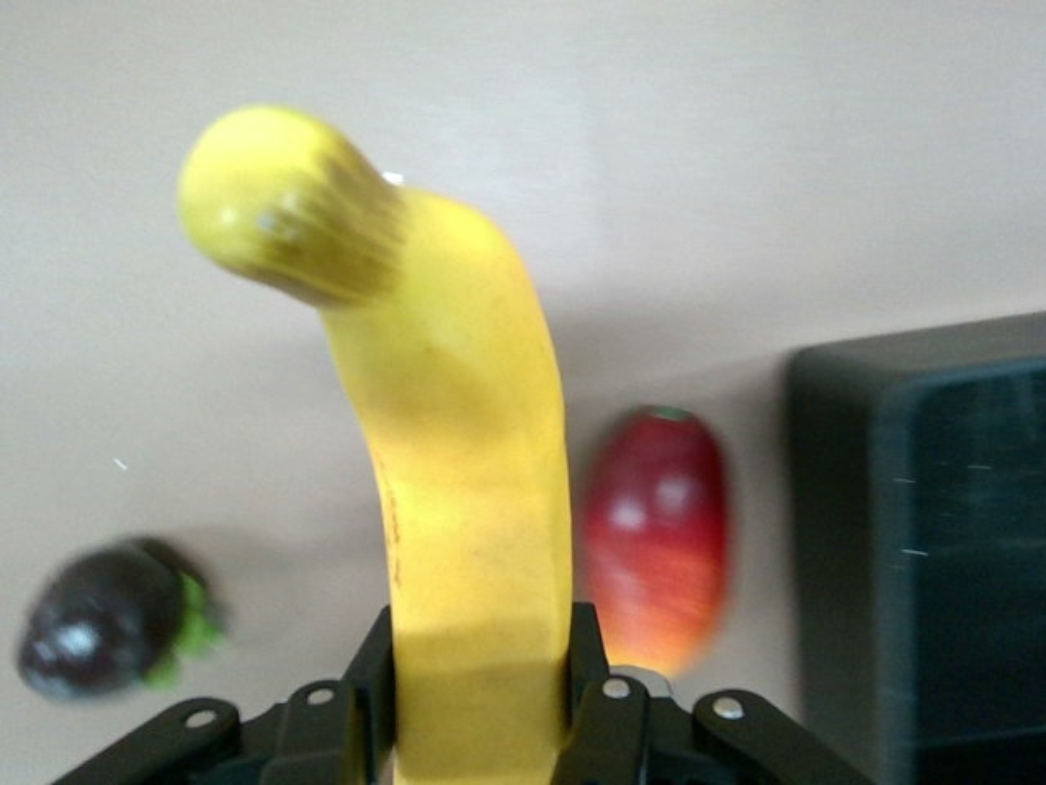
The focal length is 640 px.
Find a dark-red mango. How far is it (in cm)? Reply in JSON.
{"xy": [657, 537], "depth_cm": 23.8}
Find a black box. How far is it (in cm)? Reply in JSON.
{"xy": [938, 540], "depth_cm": 30.2}
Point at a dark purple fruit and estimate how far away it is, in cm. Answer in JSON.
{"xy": [103, 615], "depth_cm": 24.9}
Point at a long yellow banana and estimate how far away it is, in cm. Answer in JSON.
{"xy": [460, 426], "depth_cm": 10.2}
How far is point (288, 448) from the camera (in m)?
0.285
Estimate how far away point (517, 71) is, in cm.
25.0
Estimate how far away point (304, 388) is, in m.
0.278
